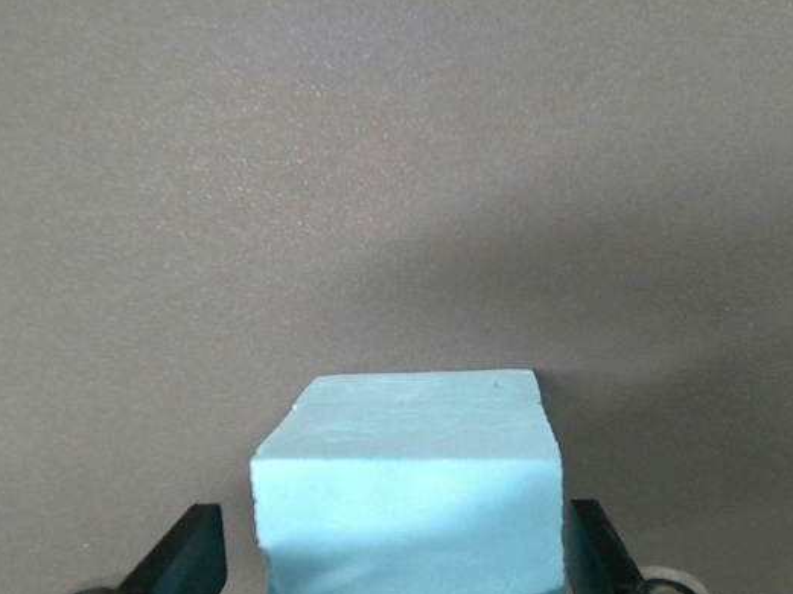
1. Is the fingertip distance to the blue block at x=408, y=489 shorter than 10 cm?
Yes.
